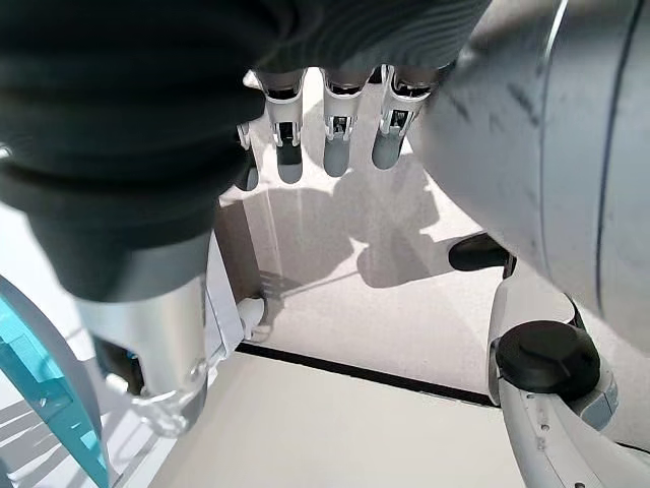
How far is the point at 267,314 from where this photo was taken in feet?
3.134

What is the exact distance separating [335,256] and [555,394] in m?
0.553

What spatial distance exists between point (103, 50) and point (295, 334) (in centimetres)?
96.9

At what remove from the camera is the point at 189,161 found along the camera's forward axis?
54 mm

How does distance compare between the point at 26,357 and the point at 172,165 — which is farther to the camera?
the point at 26,357

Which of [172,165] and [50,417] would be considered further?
[50,417]

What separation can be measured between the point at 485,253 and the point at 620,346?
0.357 m

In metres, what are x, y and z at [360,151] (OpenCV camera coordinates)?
(0.080, -0.201, 0.664)

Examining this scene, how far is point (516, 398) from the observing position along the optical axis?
0.299 meters

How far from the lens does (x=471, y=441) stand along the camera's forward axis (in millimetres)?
735

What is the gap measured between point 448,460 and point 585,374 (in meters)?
0.544

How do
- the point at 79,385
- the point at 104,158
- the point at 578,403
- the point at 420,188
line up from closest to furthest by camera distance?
the point at 104,158
the point at 578,403
the point at 79,385
the point at 420,188

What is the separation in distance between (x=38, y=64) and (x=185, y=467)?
0.931 m

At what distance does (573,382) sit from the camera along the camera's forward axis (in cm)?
29.1

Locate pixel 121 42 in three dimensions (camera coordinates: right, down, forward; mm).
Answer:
(-25, -25, 38)

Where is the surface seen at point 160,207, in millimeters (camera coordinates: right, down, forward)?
(-27, -6, 52)

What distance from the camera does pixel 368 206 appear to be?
715mm

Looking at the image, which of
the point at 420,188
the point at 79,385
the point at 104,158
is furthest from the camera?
the point at 420,188

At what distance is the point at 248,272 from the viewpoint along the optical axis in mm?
904

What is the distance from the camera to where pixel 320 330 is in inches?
36.32

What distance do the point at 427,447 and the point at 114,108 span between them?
34.87 inches

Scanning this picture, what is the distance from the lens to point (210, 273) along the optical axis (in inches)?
26.75

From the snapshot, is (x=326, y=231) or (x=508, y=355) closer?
(x=508, y=355)
